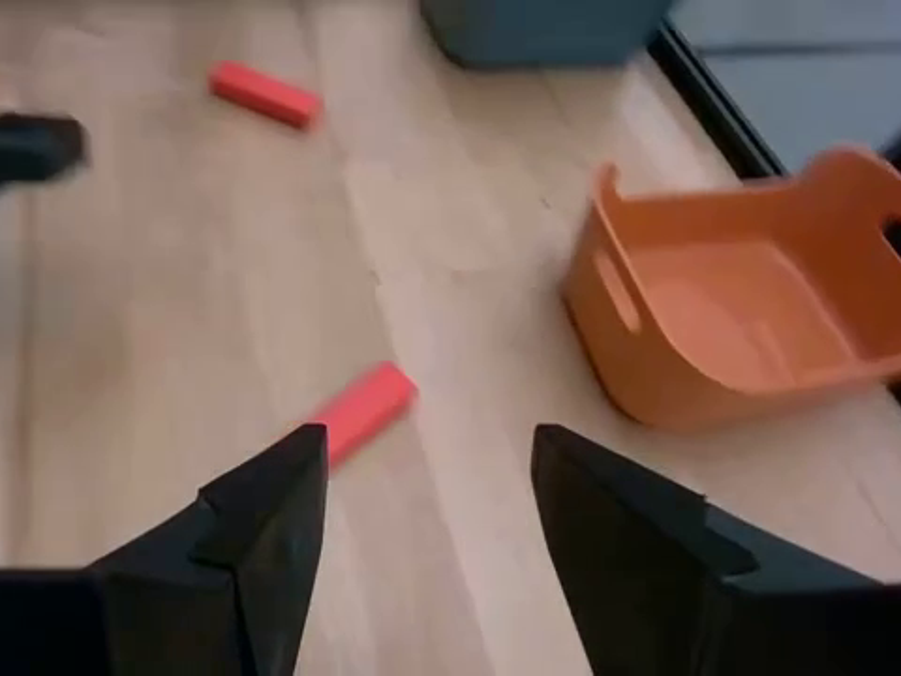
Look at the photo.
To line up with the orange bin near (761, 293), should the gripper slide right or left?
Right.
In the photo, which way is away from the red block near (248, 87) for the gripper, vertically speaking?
Down.
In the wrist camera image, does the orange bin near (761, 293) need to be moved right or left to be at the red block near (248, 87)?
Left.
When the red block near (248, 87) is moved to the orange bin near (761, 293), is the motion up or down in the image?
Down.
